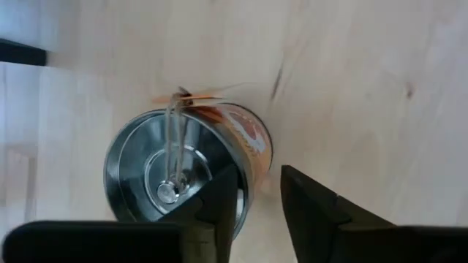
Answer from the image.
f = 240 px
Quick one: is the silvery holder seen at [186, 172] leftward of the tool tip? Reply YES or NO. YES.
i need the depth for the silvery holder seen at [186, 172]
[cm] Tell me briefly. Maybe 11.1 centimeters.
